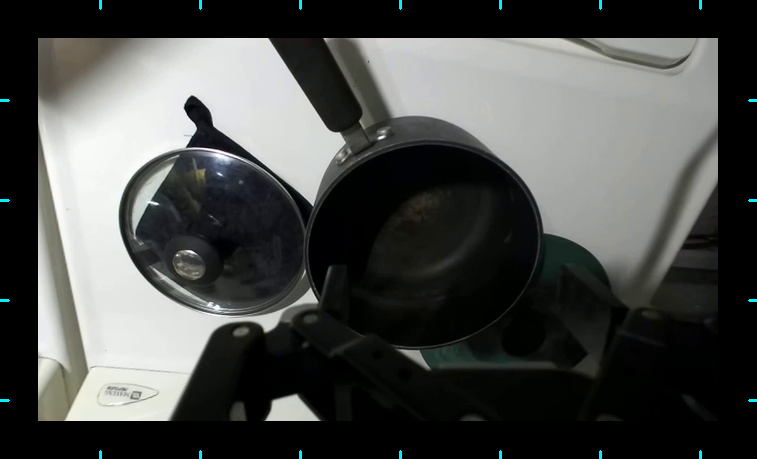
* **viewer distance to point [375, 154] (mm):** 261
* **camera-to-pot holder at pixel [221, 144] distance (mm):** 368
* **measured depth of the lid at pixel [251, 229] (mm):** 402
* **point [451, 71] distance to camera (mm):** 357
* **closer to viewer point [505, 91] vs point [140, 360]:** point [505, 91]
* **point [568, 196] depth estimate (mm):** 417
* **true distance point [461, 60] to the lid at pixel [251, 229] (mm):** 261
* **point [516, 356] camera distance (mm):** 484
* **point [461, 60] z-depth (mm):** 353
